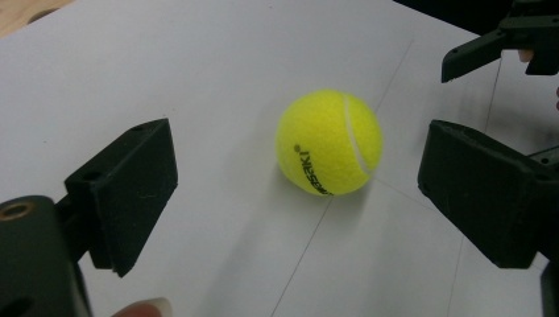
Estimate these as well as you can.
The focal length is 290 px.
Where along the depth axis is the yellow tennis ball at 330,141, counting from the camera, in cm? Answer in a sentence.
Seen from the camera, the yellow tennis ball at 330,141 lies at a depth of 15.2 centimetres.
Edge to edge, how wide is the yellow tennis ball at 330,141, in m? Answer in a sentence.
The span of the yellow tennis ball at 330,141 from edge to edge is 0.061 metres.
